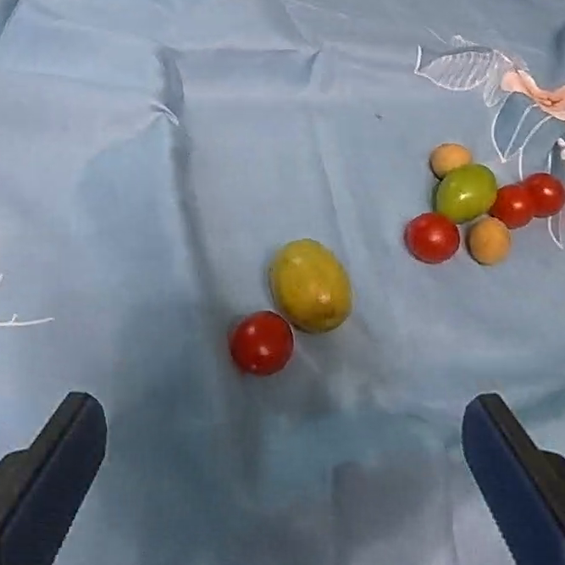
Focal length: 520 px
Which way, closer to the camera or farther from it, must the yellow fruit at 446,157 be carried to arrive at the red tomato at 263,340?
closer
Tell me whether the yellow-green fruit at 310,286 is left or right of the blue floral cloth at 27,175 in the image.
right
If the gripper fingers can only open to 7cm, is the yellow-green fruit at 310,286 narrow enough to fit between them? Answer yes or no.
yes
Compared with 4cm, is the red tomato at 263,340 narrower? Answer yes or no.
yes
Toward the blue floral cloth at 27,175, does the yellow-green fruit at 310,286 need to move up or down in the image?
up
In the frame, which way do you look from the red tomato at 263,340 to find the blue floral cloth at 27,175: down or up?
up
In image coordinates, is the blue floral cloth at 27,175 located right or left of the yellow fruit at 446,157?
left
